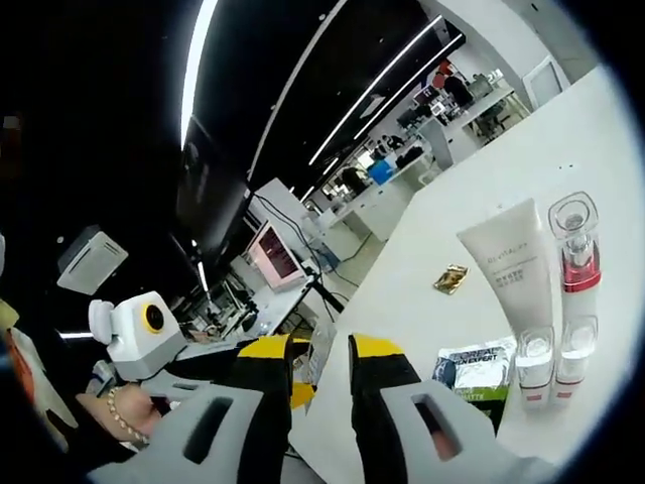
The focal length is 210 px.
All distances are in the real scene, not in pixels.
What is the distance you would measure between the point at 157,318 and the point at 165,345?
0.98 inches

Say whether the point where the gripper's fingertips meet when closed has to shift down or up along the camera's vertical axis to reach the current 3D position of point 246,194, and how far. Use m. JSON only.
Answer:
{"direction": "up", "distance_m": 0.186}

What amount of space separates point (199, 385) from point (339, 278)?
3458mm

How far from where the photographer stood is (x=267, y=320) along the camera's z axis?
0.681 metres

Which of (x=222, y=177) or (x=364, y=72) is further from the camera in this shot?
(x=364, y=72)

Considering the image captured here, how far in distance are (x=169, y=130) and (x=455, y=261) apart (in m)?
2.676

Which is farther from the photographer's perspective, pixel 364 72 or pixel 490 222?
pixel 364 72

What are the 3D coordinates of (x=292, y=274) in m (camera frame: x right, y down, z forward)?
(-0.093, 0.112, 0.735)

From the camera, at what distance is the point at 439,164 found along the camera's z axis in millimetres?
1772

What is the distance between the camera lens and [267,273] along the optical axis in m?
0.897

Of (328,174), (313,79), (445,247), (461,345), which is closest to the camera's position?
(461,345)

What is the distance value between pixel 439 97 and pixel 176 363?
5.385 meters

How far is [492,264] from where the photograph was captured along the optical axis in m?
0.108

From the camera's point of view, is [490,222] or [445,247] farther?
[445,247]

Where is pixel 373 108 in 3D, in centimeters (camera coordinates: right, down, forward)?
(141.9, -354.3, 469.3)

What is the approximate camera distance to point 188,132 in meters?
0.549

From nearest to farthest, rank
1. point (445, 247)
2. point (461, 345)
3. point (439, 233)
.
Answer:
1. point (461, 345)
2. point (445, 247)
3. point (439, 233)

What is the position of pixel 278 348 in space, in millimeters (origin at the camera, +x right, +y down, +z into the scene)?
(-19, 49, 90)

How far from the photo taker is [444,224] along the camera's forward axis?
55.1 centimetres

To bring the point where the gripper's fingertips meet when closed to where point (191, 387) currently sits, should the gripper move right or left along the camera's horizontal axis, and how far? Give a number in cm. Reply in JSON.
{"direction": "left", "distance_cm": 10.0}

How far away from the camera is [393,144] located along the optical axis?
468.3cm

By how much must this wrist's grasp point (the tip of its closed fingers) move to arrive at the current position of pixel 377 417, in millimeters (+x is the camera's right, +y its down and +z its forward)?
(6, -3, -82)

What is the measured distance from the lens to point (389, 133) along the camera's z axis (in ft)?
15.550

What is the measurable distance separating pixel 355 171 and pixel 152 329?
4.786 m

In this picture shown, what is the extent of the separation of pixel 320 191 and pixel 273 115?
2.705 metres

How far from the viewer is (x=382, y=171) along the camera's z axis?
8.783 feet

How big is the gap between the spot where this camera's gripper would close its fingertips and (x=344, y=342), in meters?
0.405
